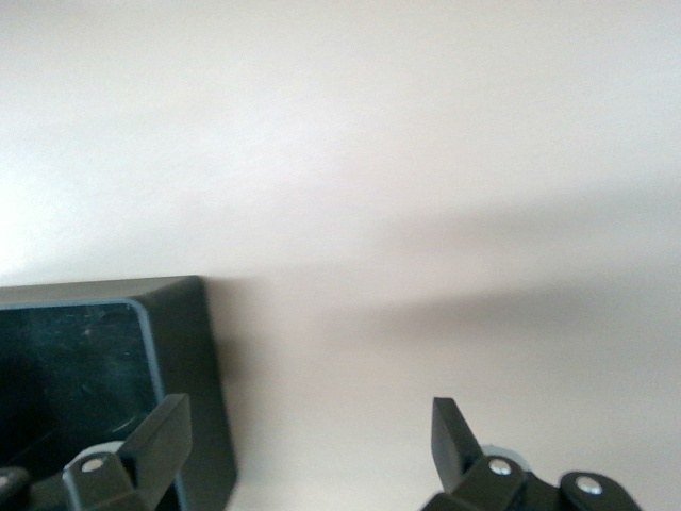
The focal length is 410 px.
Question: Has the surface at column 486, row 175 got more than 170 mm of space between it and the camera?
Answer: Yes.

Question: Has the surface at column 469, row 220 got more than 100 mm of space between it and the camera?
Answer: Yes.

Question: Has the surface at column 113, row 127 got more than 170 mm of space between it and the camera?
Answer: Yes.

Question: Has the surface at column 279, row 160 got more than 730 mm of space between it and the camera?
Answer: No.

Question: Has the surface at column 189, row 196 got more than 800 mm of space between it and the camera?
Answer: No.

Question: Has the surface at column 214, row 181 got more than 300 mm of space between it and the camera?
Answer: Yes.

